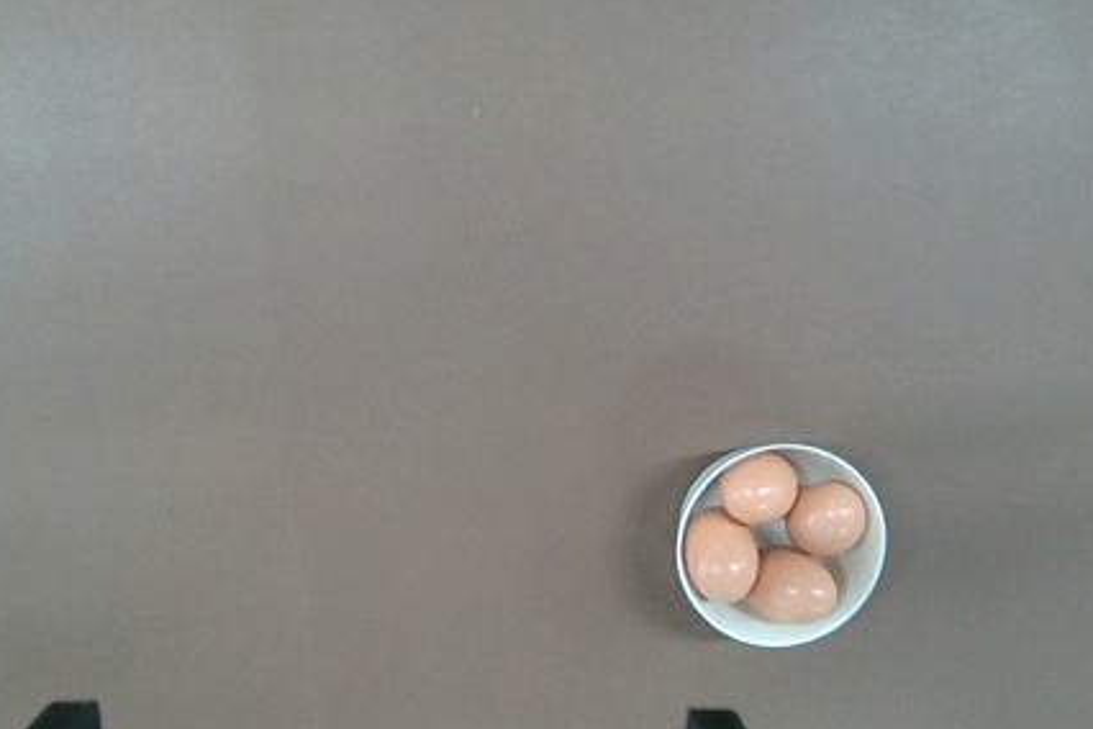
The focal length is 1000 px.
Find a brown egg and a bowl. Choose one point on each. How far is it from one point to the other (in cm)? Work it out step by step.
Brown egg: at (722, 550), depth ~ 55.6 cm
Bowl: at (858, 568), depth ~ 57.1 cm
Gap across the image ~ 8.4 cm
Depth gap = 57.1 - 55.6 = 1.5 cm
Total distance = sqrt(gap across the image**2 + depth gap**2) = sqrt(8.4**2 + 1.5**2) = 8.5 cm
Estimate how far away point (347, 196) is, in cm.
56.8
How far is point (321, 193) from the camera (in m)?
0.567
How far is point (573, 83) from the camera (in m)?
0.559
